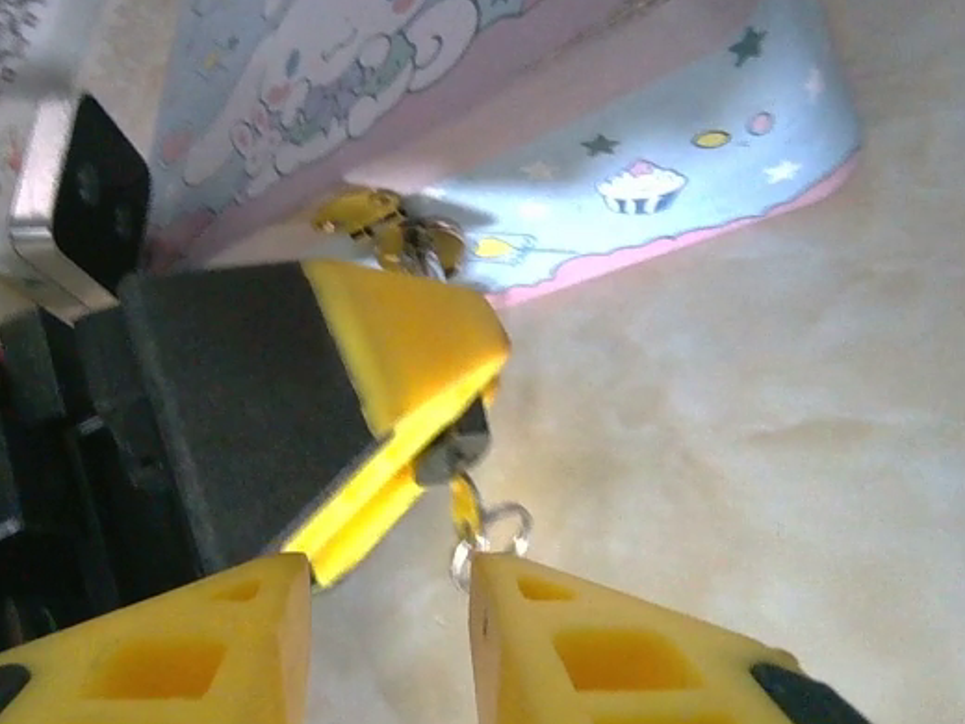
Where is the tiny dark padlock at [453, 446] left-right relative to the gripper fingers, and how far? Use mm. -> Right 13 mm.
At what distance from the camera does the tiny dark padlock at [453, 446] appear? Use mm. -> 147 mm.
